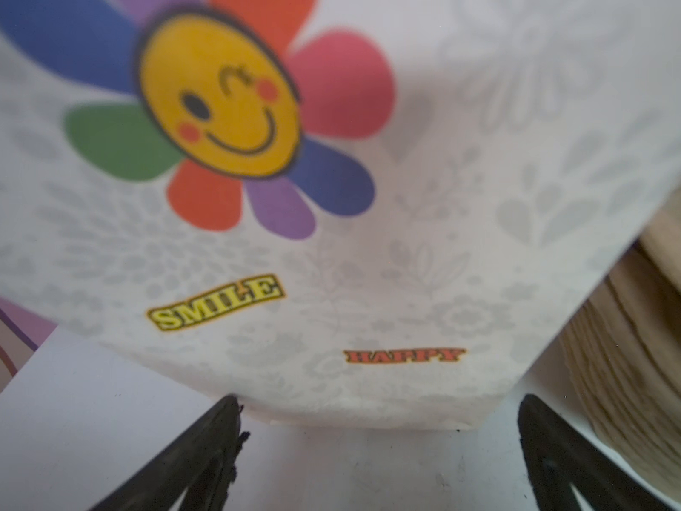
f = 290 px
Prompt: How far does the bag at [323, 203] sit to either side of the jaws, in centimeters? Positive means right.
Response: -0.9

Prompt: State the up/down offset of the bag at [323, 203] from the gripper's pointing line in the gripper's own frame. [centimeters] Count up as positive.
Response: +7.4

